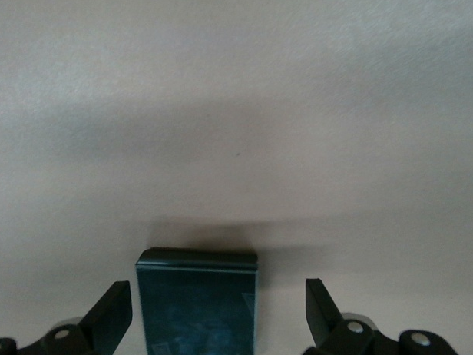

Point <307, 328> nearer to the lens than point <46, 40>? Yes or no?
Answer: No.
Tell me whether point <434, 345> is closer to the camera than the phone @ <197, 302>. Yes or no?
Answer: Yes.
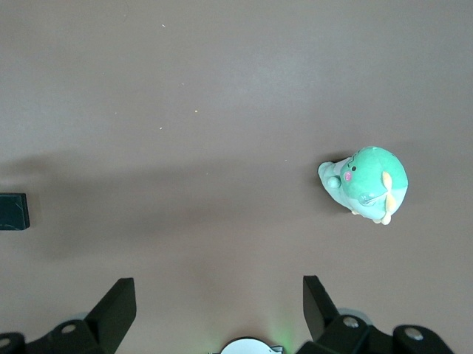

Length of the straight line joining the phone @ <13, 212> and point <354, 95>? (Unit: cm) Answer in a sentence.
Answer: The distance from the phone @ <13, 212> to point <354, 95> is 77.8 cm.
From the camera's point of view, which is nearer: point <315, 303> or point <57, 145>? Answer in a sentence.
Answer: Of point <315, 303> and point <57, 145>, the lower depth value goes to point <315, 303>.
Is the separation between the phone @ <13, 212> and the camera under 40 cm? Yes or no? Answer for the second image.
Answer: No.
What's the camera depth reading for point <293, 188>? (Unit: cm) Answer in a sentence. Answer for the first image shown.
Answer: The camera is separated from point <293, 188> by 16.4 cm.
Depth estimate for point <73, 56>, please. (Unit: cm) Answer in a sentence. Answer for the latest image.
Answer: Looking through the camera, point <73, 56> is about 57.2 cm away.
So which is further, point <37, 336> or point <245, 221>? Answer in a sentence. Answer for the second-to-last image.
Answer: Of point <37, 336> and point <245, 221>, the one farther from the camera is point <37, 336>.
